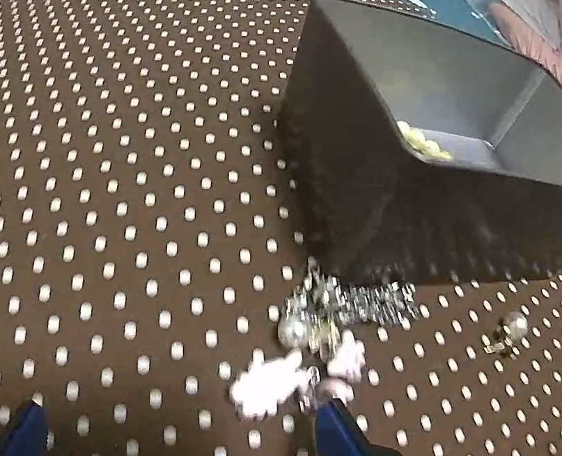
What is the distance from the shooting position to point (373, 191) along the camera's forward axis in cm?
12.3

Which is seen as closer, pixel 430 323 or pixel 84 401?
pixel 84 401

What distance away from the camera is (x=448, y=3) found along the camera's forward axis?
129.5cm

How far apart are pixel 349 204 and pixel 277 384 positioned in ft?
0.20

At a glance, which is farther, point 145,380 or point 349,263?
point 349,263

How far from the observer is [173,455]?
11.1 cm

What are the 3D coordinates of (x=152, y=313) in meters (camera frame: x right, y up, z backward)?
(-0.042, -0.028, -0.135)

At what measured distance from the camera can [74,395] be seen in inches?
4.47

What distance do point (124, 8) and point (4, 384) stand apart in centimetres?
24.5

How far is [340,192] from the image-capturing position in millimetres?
144

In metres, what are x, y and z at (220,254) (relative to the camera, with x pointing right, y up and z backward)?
(-0.022, -0.010, -0.155)

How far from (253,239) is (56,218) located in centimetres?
7.5

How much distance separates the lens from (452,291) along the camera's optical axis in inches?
6.91

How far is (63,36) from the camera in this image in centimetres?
21.9

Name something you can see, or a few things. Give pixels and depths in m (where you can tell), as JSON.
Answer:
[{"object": "silver chain", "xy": [358, 300]}, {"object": "grey metal box", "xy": [447, 162], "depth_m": 0.109}, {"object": "pearl earring", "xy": [508, 331], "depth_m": 0.165}, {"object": "round brown dotted table", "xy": [43, 217], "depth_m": 0.145}]

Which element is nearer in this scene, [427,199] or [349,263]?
[427,199]

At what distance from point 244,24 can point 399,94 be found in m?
0.12

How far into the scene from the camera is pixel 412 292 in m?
0.17
